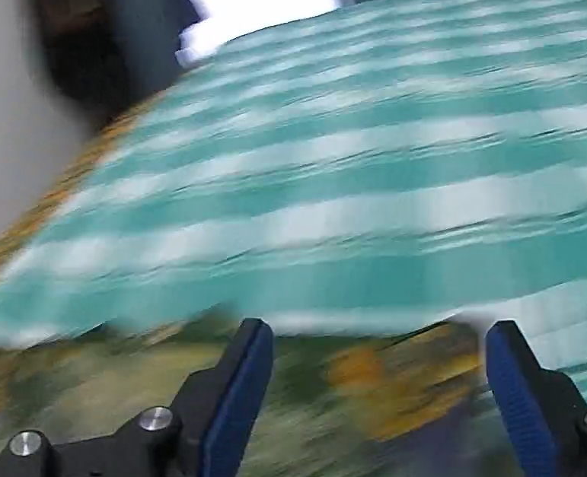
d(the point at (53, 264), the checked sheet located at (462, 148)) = 58.1 cm
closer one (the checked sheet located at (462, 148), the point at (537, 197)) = the point at (537, 197)
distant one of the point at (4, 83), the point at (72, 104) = the point at (72, 104)
